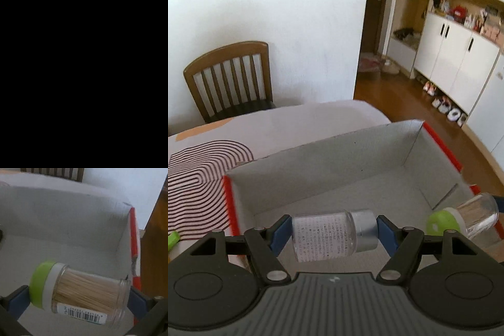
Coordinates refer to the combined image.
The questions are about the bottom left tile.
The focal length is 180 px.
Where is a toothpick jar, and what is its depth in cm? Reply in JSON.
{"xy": [82, 292], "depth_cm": 11.5}
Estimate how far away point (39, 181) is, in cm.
47.7
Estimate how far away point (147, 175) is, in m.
1.058
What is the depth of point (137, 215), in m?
1.318
